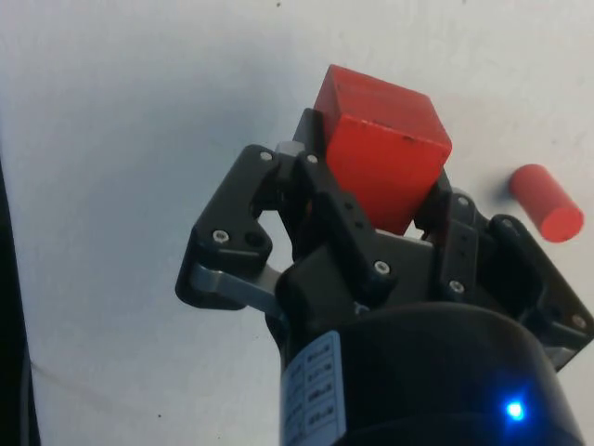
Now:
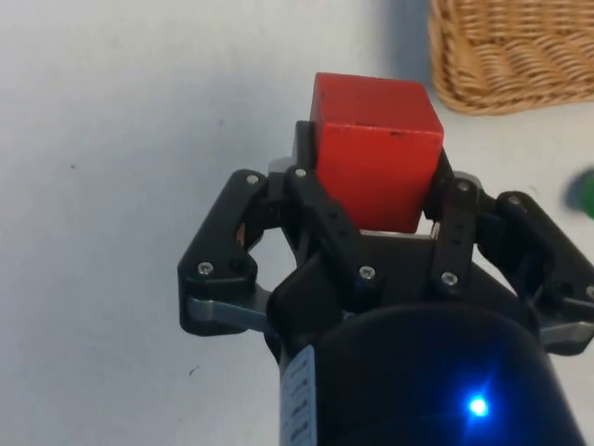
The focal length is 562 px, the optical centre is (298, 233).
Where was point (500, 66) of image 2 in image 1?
out of view
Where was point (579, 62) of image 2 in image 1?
out of view
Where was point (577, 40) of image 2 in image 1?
out of view
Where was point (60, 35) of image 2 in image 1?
out of view
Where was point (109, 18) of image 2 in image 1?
out of view
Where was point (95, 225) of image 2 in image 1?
[272, 84]
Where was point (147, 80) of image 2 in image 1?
out of view
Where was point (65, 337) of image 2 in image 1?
[179, 209]
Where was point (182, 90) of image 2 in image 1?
out of view
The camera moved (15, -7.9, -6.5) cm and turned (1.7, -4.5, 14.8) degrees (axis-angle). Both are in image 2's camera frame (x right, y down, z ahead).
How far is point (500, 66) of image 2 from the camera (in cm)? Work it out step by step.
Same point in image 1: out of view, so can't triangulate
Estimated depth ≈ 36.7 cm
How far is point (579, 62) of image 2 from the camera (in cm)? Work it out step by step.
Same point in image 1: out of view, so can't triangulate
Estimated depth ≈ 37.2 cm
